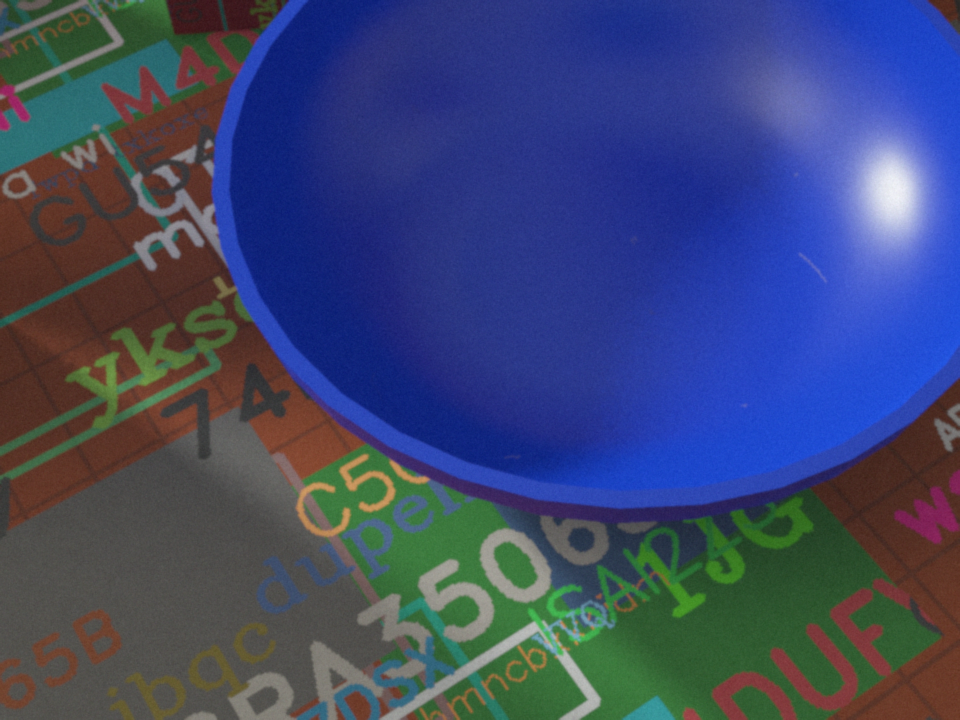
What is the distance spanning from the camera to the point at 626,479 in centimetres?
24.9

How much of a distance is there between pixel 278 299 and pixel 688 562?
0.287 feet

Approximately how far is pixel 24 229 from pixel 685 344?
0.139 meters

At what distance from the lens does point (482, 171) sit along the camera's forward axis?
0.298 meters

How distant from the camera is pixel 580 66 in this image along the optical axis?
0.307 m

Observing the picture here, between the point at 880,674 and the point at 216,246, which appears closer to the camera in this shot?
the point at 880,674

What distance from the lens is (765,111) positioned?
29.8 centimetres

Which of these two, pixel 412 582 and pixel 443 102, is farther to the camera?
pixel 443 102

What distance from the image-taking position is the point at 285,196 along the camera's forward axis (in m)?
0.273

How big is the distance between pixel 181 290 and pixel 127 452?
0.038m

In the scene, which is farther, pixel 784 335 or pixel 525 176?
pixel 525 176

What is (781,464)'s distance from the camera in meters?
0.243

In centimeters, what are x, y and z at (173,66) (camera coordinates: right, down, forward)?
(-6.9, -6.7, 32.2)

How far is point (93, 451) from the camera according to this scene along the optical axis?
0.880 feet

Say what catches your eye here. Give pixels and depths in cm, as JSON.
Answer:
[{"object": "bowl", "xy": [603, 238], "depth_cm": 28.9}]

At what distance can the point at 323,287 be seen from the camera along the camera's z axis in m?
0.270

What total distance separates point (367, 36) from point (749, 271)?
91mm

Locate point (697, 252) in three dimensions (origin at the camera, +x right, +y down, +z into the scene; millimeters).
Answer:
(44, -22, 286)
